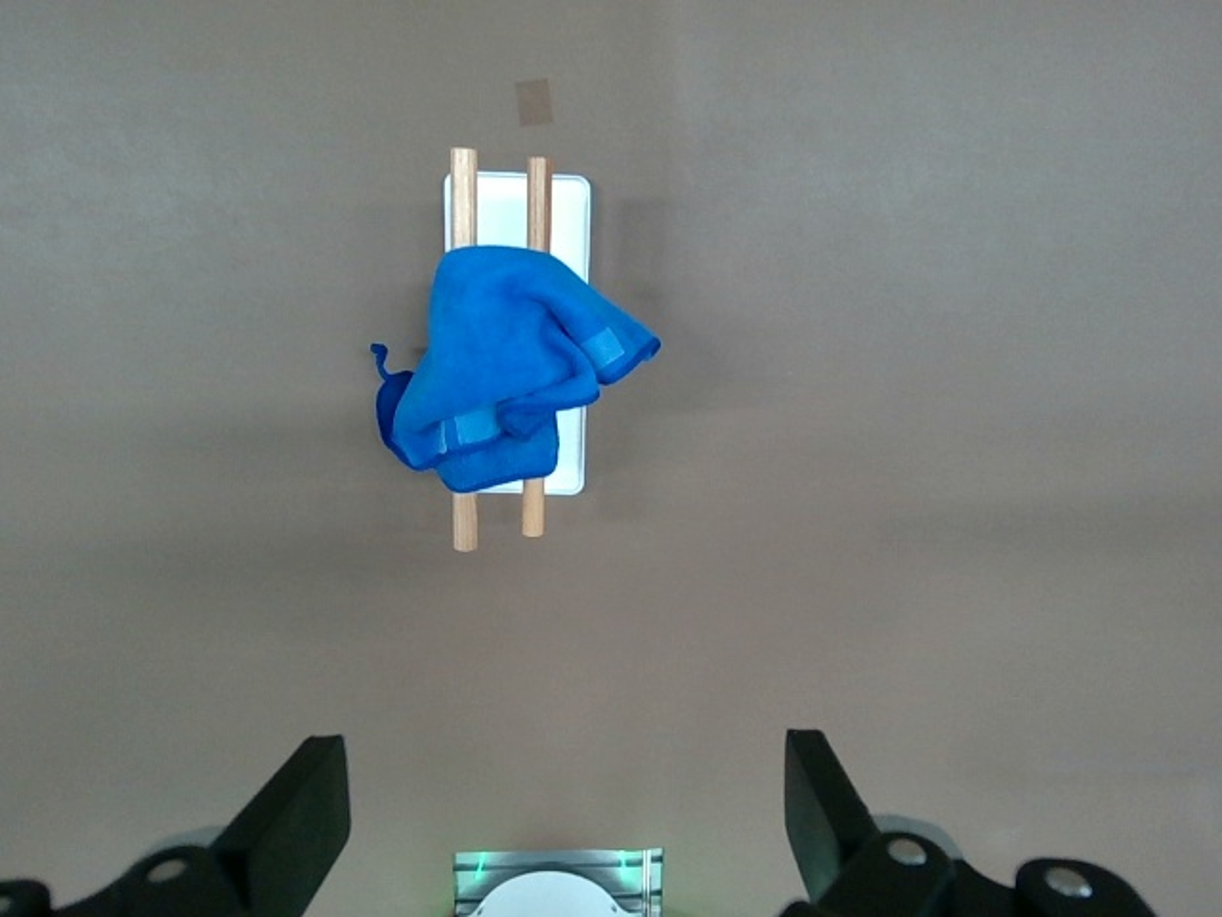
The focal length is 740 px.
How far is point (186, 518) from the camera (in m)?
0.596
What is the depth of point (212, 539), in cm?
60.1
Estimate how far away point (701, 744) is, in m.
0.666
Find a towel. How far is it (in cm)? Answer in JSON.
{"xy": [527, 342], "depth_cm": 41.8}
